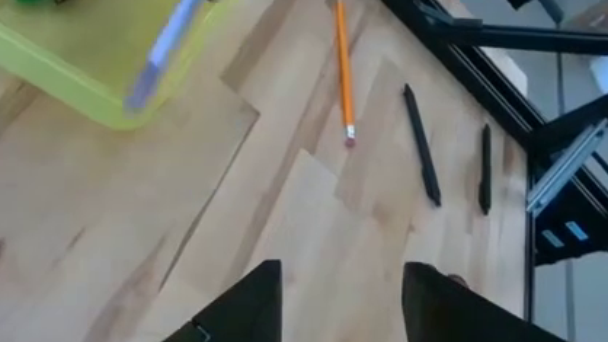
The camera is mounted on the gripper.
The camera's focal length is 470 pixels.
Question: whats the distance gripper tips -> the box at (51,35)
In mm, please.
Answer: 275mm away.

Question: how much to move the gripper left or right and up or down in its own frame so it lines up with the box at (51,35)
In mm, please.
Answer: You'd move 167mm left and 52mm up.

